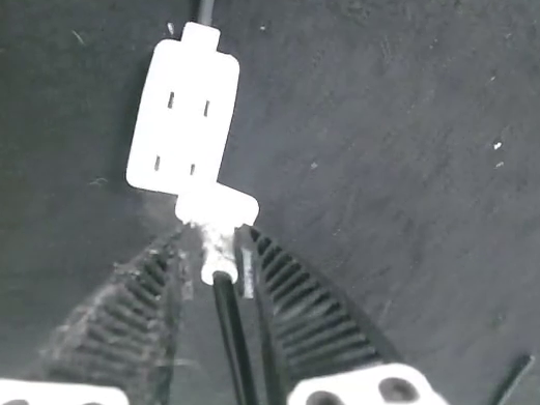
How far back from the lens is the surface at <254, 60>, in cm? around 16.8 cm
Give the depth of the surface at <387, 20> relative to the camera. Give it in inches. around 6.8 in
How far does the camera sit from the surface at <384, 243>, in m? around 0.206 m
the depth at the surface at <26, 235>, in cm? around 17.4 cm
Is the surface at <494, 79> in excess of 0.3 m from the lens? nope
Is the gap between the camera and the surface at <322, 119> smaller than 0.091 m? nope
